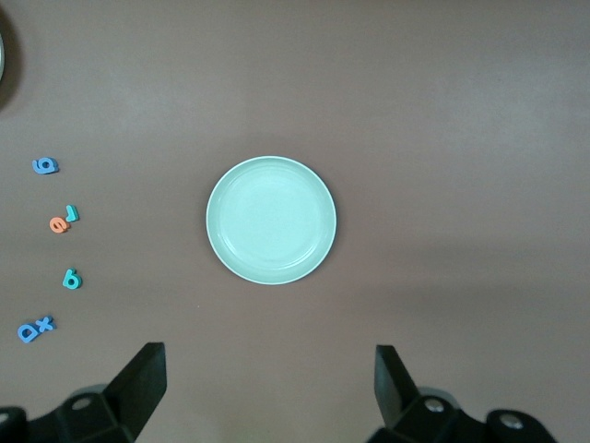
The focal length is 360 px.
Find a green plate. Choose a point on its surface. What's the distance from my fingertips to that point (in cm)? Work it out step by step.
Where the fingertips would meet: pixel (273, 353), depth: about 16.4 cm
Green plate: pixel (271, 211), depth: about 56.2 cm
Ahead = object depth - fingertip depth = 56.2 - 16.4 = 39.8 cm
Right of the fingertips: about -3.0 cm
Down from the fingertips: about -7.7 cm
Distance = sqrt(ahead^2 + right^2 + down^2) = sqrt(39.8^2 + (-3.0)^2 + (-7.7)^2) = 40.6 cm
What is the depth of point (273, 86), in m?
0.534
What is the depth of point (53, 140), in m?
0.553
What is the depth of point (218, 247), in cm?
55.7
